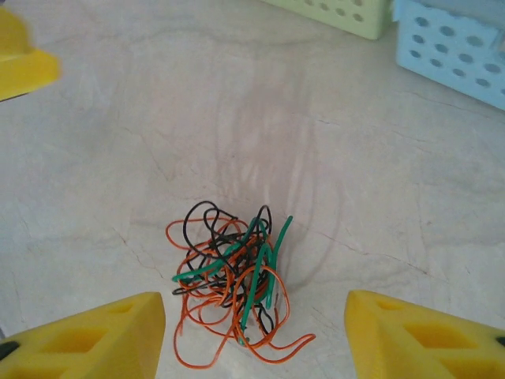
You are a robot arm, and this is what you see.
Q: On which side should I place a label so it sits over the blue basket at pixel column 454, row 49, left or right?
A: right
Q: Which way should the wrist camera pan, right or left, to push the perforated yellow-green basket at pixel column 365, row 19 out of the image soonest?
A: left
